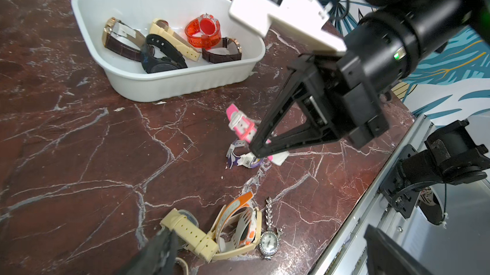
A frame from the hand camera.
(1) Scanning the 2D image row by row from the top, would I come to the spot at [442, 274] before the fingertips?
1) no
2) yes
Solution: 1
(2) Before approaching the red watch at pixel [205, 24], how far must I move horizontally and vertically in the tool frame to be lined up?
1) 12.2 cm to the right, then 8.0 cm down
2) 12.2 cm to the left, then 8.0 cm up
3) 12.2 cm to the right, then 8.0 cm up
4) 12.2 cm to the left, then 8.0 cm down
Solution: 2
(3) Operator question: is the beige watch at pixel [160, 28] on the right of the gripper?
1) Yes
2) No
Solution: 2
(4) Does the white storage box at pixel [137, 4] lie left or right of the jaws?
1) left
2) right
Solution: 1
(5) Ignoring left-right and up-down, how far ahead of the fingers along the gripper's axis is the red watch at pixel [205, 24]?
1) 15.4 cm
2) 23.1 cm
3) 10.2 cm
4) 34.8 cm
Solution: 4
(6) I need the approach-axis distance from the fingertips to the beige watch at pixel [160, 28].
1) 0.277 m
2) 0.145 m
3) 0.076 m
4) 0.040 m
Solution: 1
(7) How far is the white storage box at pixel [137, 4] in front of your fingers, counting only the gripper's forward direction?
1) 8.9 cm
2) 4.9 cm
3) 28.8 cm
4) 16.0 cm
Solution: 3
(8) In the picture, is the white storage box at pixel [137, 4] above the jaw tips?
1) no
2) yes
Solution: 2
